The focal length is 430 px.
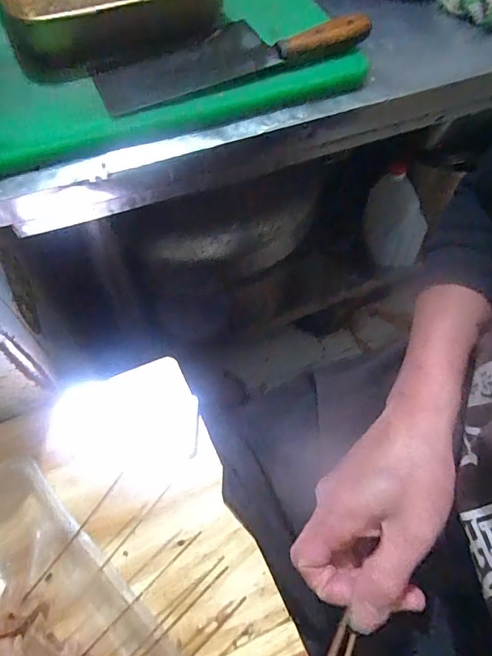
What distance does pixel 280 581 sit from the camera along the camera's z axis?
0.488m

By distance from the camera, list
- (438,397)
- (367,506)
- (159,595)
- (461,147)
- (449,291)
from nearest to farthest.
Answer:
(367,506), (438,397), (449,291), (159,595), (461,147)

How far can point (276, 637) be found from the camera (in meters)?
0.462

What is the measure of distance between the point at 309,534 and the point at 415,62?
51.7cm

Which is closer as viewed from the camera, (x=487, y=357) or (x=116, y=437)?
(x=487, y=357)

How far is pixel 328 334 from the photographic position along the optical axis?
120.8 centimetres

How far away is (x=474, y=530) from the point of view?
0.264 m

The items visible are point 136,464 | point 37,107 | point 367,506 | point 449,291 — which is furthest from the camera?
point 136,464

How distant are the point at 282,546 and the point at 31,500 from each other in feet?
0.978

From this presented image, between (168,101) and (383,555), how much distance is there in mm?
433

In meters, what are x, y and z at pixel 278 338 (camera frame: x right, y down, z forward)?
(0.086, 0.028, 1.178)

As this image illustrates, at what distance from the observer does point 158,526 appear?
1.661 feet

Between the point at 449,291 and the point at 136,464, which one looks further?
the point at 136,464

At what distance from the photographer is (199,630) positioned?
1.511 ft

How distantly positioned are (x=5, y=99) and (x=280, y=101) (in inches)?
11.03

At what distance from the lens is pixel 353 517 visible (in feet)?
0.912

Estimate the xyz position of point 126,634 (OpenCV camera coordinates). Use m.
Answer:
(-0.122, 0.312, 0.446)

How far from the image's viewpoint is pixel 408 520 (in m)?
0.267

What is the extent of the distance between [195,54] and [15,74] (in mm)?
189

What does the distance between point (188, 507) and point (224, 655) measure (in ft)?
0.481

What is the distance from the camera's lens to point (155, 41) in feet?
1.522

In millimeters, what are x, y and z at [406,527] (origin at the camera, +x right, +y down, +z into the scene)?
(96, 120, 266)

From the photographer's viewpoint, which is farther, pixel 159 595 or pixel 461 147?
pixel 461 147
